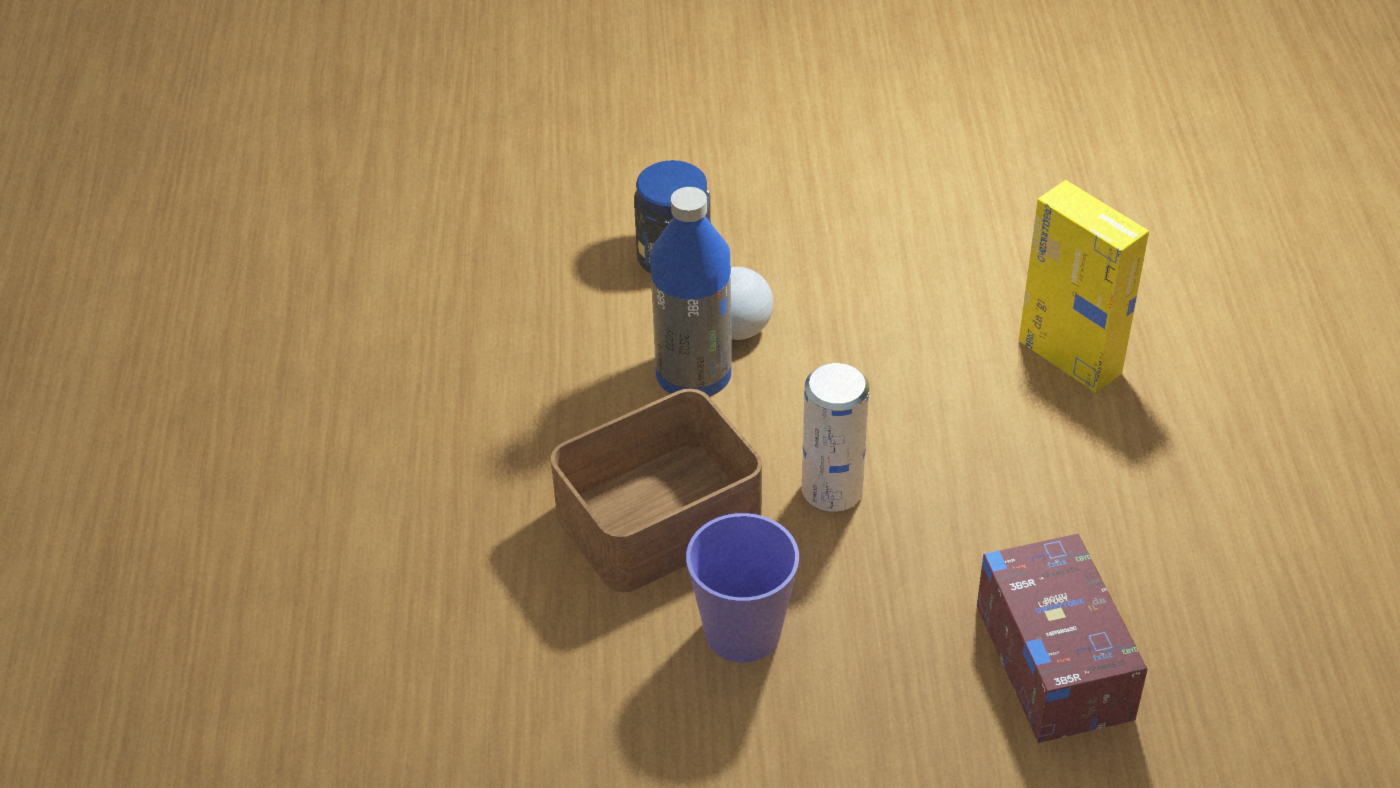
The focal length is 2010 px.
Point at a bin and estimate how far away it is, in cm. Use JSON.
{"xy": [652, 484], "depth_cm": 173.7}
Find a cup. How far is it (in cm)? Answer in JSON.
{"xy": [742, 571], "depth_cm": 162.4}
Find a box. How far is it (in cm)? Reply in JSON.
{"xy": [1082, 285], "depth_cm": 174.5}
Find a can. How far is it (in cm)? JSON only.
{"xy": [834, 437], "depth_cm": 164.3}
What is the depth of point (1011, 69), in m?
2.142
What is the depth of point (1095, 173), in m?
2.020
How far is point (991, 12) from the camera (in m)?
2.214
